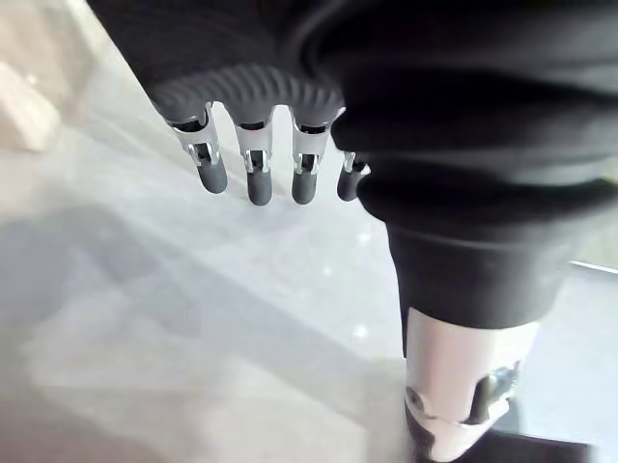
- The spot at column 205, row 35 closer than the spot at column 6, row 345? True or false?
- True.
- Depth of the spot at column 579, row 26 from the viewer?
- Its depth is about 4.2 cm.
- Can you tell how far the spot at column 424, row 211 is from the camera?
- The spot at column 424, row 211 sits about 6.3 cm away.
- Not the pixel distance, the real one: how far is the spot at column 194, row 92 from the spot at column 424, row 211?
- I'd say 7.1 cm.
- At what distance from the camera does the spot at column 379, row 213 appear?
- I'd say 7.0 cm.
